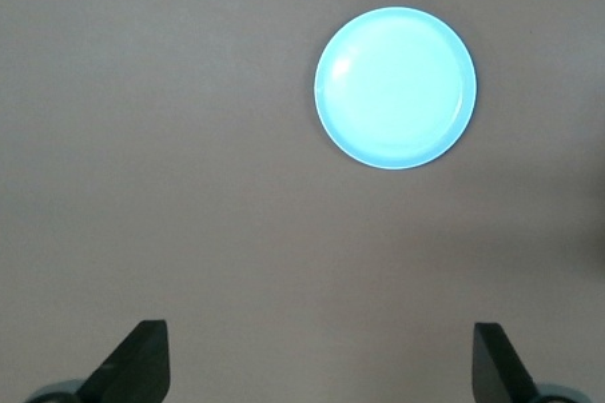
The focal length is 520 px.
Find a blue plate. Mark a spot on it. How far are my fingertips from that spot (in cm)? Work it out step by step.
Where the fingertips would meet: pixel (320, 352), depth ≈ 16.4 cm
Blue plate: pixel (395, 88), depth ≈ 60.8 cm
Forward = object depth - fingertip depth = 60.8 - 16.4 = 44.4 cm
Right of the fingertips ≈ 6.1 cm
Down from the fingertips ≈ -14.2 cm
Straight-line distance = √(forward² + right² + down²) = √(44.4² + 6.1² + (-14.2)²) = 47.0 cm
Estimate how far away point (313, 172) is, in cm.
63.3
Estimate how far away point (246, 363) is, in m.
0.666
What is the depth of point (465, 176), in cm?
62.2
